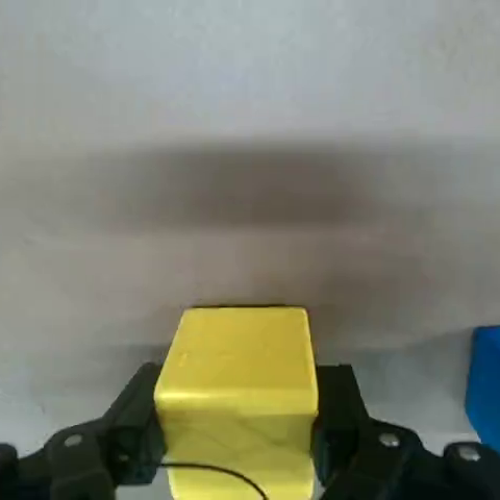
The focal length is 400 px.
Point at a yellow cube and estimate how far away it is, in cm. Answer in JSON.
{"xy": [238, 385], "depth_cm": 11.5}
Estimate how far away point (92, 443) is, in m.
0.097
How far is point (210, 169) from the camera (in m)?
0.146
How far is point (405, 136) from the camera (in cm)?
14.1
